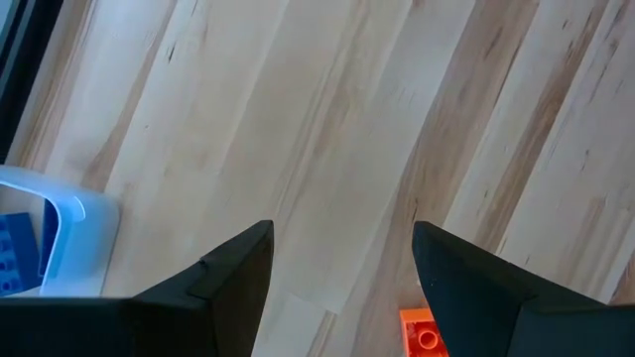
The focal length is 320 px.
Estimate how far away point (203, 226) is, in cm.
26.5
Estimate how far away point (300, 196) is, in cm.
25.8
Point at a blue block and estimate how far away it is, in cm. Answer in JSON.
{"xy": [21, 278], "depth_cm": 26.2}
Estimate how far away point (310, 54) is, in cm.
25.5
